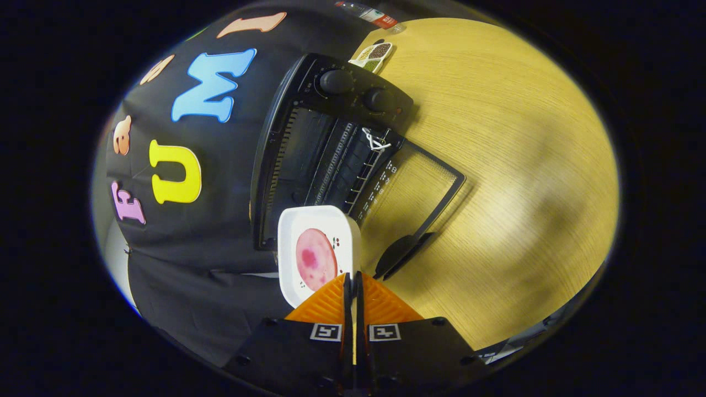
* **nearer to lens (the black toaster oven at (331,94) / the point at (506,205)):** The point at (506,205)
* **the point at (420,176) compared to the point at (455,241), nearer:** The point at (455,241)
* **the point at (374,69) observed depth:** 306 millimeters
* **point-to-point distance the black toaster oven at (331,94)–the point at (429,317):** 354 millimeters
